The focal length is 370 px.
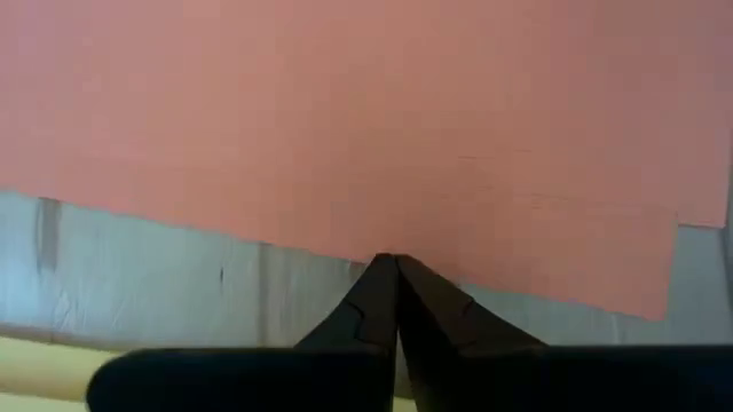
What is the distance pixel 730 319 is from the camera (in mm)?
85

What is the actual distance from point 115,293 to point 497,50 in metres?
0.13

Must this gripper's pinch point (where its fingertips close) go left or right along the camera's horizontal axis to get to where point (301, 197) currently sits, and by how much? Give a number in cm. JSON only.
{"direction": "left", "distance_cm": 2.8}

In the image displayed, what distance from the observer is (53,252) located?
10.9 cm

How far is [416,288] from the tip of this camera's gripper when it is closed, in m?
0.03

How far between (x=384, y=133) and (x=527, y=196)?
0.138ft

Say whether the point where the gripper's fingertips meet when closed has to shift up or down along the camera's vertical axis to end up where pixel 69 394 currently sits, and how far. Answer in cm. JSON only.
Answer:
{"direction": "down", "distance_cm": 3.4}

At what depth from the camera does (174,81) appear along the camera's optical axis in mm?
112

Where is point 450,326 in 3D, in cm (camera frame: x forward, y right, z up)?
(6.4, 1.5, -2.1)

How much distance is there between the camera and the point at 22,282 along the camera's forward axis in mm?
108

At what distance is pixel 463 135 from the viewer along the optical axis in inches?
3.97

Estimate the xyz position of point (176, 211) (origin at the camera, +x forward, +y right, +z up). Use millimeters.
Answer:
(107, -55, -1)

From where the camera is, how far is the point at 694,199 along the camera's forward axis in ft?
0.30

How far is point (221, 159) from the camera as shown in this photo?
0.11m

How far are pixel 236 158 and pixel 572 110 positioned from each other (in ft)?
0.31

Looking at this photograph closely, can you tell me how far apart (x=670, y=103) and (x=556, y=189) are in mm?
35

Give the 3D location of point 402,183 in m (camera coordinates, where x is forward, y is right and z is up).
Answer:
(0.102, 0.010, 0.006)

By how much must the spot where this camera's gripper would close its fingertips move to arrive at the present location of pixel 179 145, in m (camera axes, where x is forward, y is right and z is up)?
(0.001, -0.066, 0.037)

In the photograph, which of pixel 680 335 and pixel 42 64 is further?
pixel 42 64

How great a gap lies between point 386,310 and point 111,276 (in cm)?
8.5

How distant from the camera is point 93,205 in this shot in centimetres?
11.0

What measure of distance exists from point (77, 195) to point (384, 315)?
0.338 feet

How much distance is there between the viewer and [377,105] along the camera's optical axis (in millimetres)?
104
